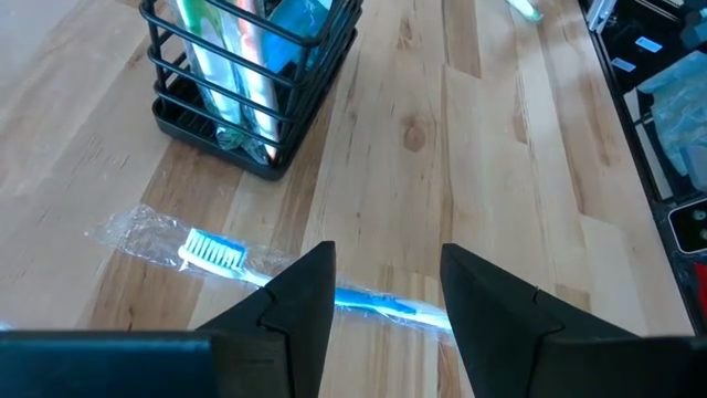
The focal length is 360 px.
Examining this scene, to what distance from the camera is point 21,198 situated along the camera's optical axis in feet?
0.551

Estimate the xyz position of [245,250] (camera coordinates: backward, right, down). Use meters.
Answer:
(-0.182, -0.056, 0.025)

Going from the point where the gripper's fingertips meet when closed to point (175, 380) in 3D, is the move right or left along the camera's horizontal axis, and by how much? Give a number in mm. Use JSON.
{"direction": "left", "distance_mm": 29}

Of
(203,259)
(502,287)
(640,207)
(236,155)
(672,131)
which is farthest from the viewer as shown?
(672,131)

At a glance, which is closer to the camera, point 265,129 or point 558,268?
point 265,129

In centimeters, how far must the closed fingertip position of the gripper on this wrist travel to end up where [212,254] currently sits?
10.3

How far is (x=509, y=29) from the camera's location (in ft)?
1.349

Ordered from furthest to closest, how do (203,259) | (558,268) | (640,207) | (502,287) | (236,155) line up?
(640,207)
(558,268)
(236,155)
(203,259)
(502,287)

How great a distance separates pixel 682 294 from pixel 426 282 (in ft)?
0.796

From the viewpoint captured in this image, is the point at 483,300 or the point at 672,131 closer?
the point at 483,300

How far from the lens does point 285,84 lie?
15.4cm

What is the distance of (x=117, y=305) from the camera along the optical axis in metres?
0.161

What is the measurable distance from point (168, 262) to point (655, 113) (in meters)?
2.896

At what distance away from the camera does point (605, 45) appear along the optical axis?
484mm

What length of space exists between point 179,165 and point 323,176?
0.084 meters

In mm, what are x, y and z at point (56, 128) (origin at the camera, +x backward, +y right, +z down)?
(-189, -160, -39)

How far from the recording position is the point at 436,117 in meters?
0.296

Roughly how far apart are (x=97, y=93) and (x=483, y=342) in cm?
23.9

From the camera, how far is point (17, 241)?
0.160 meters

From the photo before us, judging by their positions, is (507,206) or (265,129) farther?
(507,206)

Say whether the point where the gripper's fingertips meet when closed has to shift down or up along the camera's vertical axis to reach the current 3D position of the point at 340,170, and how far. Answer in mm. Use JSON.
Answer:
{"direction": "up", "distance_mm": 40}

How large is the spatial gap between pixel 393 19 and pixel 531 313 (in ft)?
1.115

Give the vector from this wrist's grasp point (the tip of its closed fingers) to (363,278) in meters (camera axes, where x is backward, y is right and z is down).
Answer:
(-0.098, -0.005, 0.025)

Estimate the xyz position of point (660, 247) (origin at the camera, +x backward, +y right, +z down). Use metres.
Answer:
(-0.317, 0.273, 0.041)

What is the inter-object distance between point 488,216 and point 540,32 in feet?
0.999

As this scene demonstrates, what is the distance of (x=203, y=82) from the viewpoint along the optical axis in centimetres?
16.6

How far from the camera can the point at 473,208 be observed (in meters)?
0.262
